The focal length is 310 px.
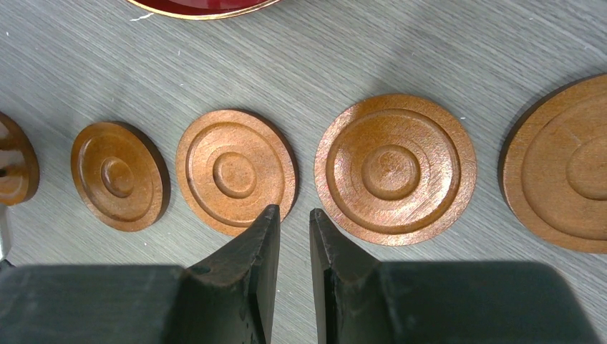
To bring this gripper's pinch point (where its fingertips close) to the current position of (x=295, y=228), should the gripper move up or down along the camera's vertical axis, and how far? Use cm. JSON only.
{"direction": "down", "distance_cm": 2.7}

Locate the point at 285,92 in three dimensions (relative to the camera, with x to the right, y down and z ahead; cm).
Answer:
(-1.1, -6.3, 23.3)

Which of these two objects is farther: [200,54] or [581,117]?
[200,54]

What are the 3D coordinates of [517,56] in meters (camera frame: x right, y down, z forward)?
(0.132, -0.072, 0.185)

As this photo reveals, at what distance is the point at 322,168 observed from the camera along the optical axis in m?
0.229

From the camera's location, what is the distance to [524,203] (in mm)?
197

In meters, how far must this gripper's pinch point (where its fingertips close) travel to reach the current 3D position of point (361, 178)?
0.091

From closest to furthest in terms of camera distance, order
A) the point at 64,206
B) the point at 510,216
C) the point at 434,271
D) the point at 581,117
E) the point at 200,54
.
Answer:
the point at 434,271 < the point at 581,117 < the point at 510,216 < the point at 200,54 < the point at 64,206

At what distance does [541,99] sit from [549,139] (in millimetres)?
25

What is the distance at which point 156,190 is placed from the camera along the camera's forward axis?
0.282 meters

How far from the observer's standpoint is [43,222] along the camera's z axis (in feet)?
1.184

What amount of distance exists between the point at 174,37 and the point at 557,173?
0.944ft

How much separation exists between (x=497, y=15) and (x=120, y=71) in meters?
0.289

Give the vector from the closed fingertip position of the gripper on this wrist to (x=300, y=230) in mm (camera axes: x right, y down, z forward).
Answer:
(3, 28, 114)

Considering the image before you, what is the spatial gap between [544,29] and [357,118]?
117mm

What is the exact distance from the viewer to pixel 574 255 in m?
0.207

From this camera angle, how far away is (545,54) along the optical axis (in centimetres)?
18.1

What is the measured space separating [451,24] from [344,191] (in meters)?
0.128

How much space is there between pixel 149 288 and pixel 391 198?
20.9 cm

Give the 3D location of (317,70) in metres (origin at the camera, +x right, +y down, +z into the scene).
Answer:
(0.013, -0.075, 0.222)

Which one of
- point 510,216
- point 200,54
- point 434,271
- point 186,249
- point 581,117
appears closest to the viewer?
point 434,271

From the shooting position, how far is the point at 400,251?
24.2 centimetres

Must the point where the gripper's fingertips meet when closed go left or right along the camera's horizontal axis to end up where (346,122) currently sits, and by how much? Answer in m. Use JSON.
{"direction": "right", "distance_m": 0.036}

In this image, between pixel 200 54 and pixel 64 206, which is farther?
pixel 64 206

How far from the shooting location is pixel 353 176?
8.90 inches

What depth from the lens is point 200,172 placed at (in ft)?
0.870

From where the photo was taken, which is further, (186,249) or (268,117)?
(186,249)
